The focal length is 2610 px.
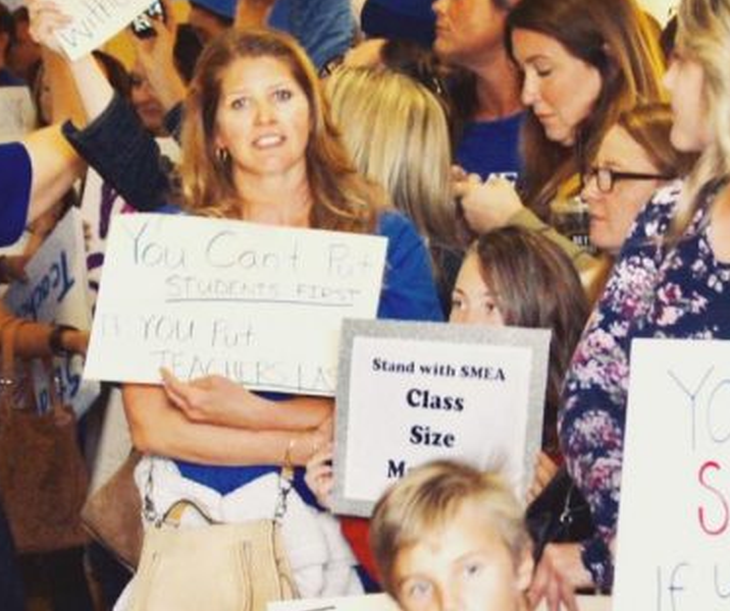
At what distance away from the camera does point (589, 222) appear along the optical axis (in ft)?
13.2

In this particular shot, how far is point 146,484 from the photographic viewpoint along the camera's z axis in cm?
391

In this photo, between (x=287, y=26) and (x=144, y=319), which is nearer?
(x=144, y=319)

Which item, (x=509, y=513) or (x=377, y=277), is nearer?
(x=509, y=513)

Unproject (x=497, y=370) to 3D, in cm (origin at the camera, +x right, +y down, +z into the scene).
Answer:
(18, 9, 355)

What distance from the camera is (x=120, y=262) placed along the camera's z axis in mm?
3884

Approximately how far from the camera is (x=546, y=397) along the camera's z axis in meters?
3.72

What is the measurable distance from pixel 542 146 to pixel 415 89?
0.23 metres

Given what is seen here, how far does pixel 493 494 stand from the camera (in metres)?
2.97

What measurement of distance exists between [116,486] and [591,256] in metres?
0.88

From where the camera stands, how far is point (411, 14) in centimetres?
588

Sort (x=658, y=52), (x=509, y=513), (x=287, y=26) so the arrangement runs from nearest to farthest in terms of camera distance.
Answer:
1. (x=509, y=513)
2. (x=658, y=52)
3. (x=287, y=26)

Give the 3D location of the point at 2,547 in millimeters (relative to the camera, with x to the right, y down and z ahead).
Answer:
(-557, 372, 4043)

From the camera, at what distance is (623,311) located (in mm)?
3270

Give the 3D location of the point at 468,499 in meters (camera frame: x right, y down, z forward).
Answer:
(0.12, 0.22, 2.94)

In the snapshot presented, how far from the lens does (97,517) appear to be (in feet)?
14.0

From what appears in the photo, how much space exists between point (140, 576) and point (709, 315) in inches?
44.2

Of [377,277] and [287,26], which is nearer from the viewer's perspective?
[377,277]

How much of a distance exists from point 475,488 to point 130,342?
1.04 m

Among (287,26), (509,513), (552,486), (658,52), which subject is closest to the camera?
(509,513)

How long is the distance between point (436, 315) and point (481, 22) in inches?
48.2

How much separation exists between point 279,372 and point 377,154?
0.61m

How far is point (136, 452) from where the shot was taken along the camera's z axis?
13.3ft
